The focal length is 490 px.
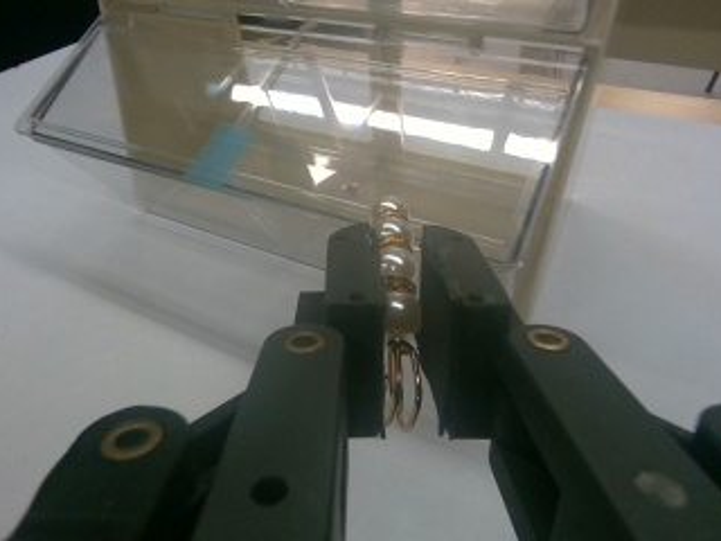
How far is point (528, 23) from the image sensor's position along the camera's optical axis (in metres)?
0.18

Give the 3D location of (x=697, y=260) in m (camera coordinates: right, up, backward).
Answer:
(0.194, 0.006, -0.279)

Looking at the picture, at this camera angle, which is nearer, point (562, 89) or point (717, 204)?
point (562, 89)

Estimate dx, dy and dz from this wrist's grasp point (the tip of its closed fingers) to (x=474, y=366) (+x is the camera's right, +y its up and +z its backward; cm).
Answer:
(1.0, -0.9, 3.1)

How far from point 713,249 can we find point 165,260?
0.33 m

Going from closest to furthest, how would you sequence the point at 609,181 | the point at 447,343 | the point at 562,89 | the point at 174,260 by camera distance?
the point at 447,343 < the point at 562,89 < the point at 174,260 < the point at 609,181

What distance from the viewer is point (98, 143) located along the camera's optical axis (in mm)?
236

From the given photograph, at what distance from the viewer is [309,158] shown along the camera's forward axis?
20.8 centimetres

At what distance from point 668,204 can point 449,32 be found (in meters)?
0.21

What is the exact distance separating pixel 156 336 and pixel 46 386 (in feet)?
0.17

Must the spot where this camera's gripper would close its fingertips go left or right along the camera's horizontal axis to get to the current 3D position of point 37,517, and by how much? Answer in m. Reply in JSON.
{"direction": "left", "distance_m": 0.041}

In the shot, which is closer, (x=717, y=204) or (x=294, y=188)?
(x=294, y=188)

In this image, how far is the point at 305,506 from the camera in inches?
1.85

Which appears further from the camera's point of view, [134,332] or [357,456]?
[134,332]

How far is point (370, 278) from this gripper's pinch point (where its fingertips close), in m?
0.03

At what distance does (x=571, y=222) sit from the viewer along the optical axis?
31.0 cm

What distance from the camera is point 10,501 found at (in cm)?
19.2

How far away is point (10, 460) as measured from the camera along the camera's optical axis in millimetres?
205

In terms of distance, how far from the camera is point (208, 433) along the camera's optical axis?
6.6 centimetres

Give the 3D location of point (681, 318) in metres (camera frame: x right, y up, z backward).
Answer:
(0.164, -0.025, -0.248)

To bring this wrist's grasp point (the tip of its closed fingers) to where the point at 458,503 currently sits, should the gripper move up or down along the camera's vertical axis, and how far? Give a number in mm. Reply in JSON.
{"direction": "down", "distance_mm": 83}

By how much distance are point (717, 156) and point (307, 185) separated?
1.090ft

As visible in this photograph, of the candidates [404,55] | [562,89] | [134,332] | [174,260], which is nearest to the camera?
[562,89]

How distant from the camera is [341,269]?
93mm

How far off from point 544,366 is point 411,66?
184 millimetres

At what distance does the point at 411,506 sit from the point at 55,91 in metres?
0.27

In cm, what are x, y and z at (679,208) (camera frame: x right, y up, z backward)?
(20.8, 4.0, -31.6)
